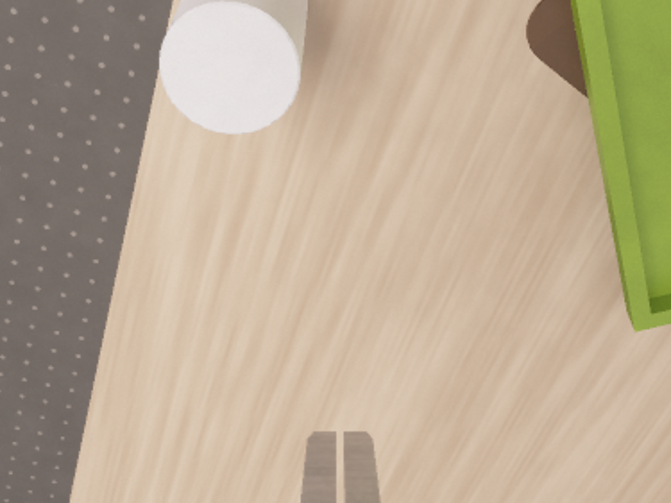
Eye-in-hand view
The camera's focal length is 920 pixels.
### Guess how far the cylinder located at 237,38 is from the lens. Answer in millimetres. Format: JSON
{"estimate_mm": 197}

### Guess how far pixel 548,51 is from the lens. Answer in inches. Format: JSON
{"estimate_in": 9.8}

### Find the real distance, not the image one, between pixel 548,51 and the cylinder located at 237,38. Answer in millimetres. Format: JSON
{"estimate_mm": 93}

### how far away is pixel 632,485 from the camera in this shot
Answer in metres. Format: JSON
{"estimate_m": 0.345}

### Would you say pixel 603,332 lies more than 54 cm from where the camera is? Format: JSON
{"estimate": false}

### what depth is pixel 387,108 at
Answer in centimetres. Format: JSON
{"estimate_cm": 25.9}

